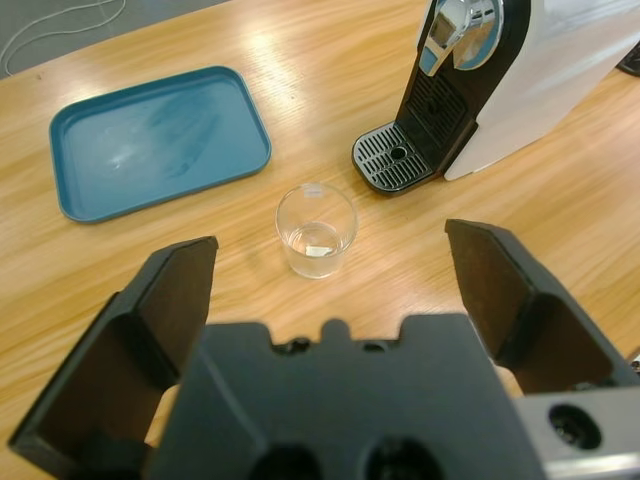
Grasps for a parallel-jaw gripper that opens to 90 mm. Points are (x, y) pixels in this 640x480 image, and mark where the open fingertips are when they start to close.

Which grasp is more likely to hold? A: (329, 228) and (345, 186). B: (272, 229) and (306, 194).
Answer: A

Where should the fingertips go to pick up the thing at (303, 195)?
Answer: [[271, 220], [361, 213]]

